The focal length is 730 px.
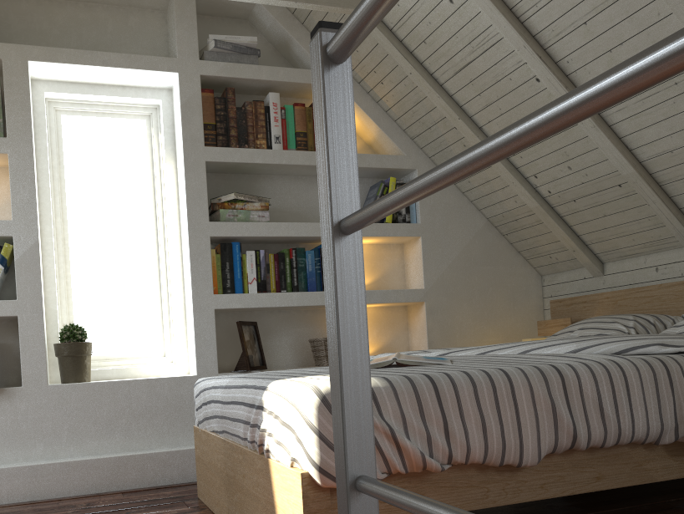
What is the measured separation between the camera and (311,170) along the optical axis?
3.61 meters

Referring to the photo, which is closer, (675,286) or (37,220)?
(675,286)

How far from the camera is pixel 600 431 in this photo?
1633 mm

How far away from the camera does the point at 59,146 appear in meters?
3.43

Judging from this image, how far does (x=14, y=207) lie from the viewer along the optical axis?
119 inches

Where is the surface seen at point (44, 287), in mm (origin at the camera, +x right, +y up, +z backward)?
(-1287, -133, -3212)

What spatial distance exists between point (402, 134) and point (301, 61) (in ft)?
1.96

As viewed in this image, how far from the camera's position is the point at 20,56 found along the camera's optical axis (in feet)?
10.3

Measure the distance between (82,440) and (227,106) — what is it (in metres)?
1.60

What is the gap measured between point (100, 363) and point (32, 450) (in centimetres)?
53

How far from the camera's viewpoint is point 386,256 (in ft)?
12.5

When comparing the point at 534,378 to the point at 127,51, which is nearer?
the point at 534,378

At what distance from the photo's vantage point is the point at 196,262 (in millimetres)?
3252

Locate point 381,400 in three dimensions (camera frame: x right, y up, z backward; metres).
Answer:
(0.08, -0.29, -1.46)

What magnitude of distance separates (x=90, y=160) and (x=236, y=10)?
0.97 meters

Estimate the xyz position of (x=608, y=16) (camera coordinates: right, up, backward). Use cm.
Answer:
(84, 75, -242)

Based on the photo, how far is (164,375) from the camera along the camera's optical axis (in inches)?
131

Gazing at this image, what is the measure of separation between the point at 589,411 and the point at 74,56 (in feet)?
8.47

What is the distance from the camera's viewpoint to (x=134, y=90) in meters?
3.48

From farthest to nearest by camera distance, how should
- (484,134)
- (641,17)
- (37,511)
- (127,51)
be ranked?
(127,51) → (484,134) → (37,511) → (641,17)

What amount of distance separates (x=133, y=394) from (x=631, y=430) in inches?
83.0

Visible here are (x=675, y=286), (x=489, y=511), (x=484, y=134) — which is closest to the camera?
(x=489, y=511)

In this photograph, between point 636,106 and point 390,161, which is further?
point 390,161
